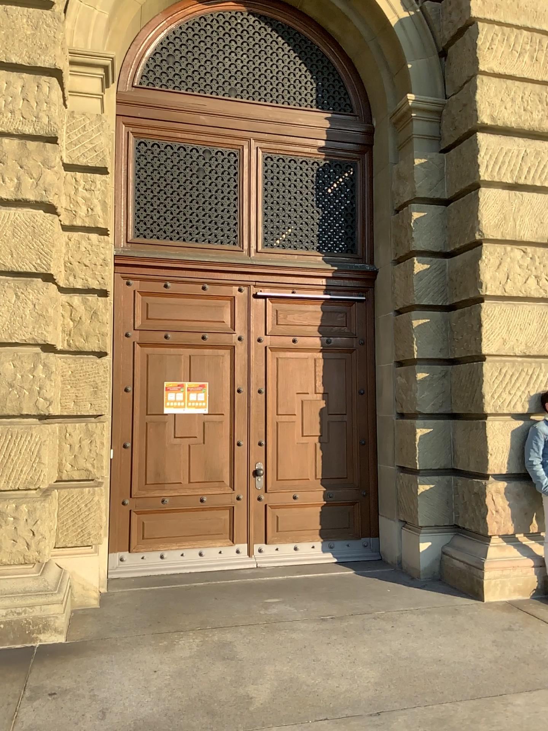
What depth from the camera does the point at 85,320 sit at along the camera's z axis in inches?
195

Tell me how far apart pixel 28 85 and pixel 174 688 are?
423 cm

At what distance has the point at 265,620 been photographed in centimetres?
438

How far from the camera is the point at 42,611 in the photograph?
4.01m

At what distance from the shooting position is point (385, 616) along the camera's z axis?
4461mm

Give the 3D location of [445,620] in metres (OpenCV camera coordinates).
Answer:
(1.25, 1.90, 4.40)

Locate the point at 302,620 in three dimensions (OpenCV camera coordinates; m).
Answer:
(0.21, 1.90, 4.38)

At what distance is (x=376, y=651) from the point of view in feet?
12.5

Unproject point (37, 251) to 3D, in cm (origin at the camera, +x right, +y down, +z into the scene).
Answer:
(-175, -79, 449)

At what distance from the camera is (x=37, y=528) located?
4348 mm

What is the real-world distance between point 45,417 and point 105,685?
6.31 ft

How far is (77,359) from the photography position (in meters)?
4.87

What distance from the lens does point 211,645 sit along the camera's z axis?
3.90 metres

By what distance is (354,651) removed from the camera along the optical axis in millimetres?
3818
